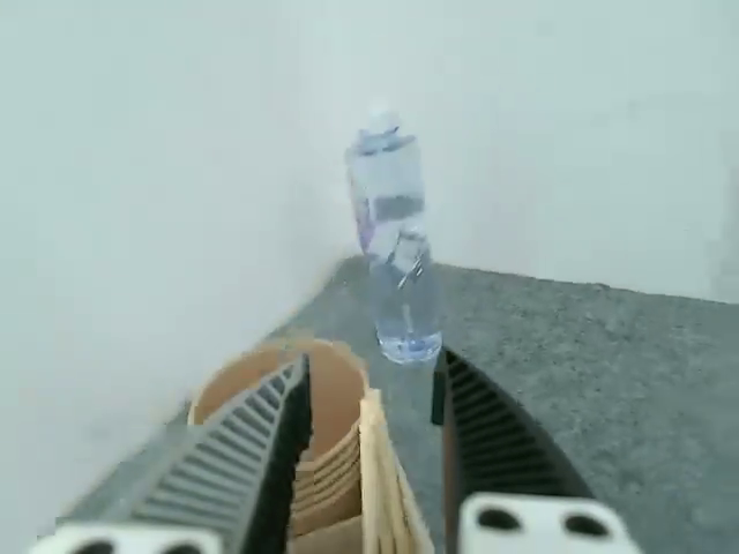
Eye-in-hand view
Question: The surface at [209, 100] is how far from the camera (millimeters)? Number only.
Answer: 477

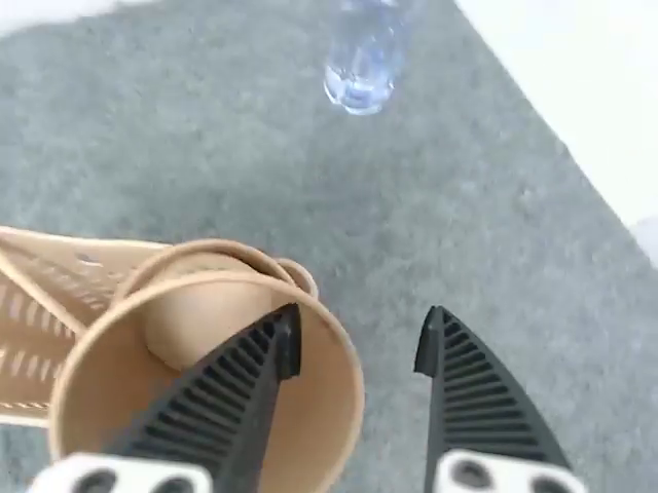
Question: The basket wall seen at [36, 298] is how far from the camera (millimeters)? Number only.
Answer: 217

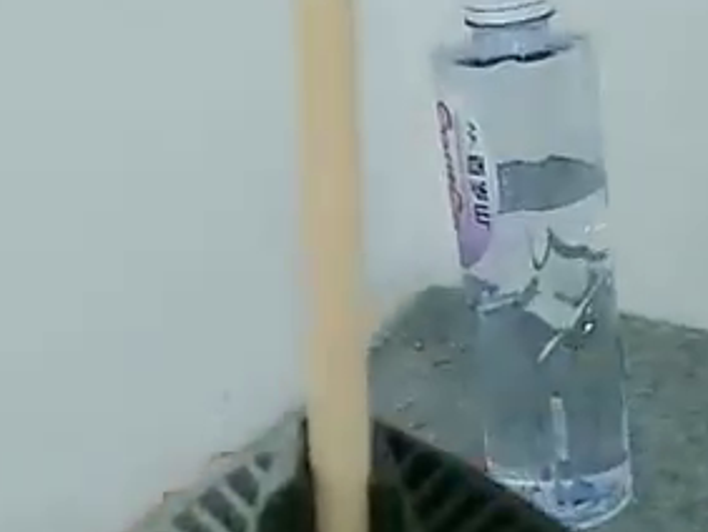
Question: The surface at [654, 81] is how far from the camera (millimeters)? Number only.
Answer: 572

